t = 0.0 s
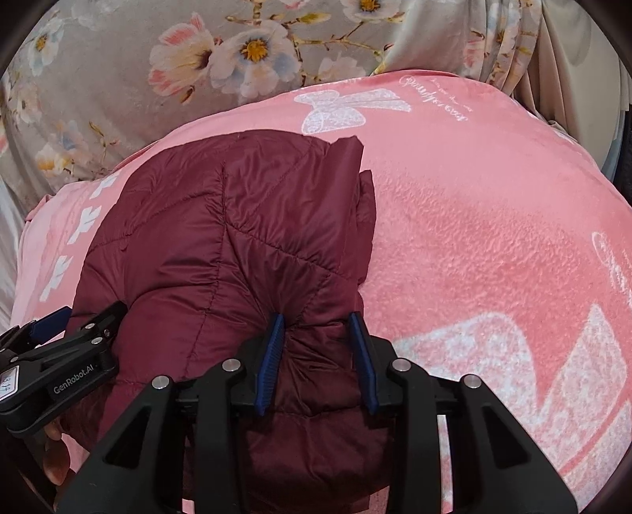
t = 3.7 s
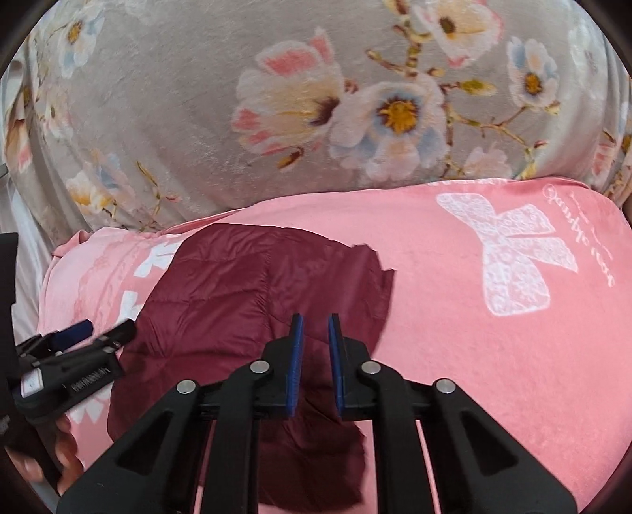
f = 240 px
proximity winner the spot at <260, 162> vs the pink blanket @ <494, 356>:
The pink blanket @ <494, 356>
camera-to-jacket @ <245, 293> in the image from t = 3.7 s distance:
21 centimeters
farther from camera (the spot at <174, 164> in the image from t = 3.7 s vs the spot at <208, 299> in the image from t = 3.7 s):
The spot at <174, 164> in the image from t = 3.7 s
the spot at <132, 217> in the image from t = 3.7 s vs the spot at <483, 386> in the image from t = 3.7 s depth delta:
32 centimeters
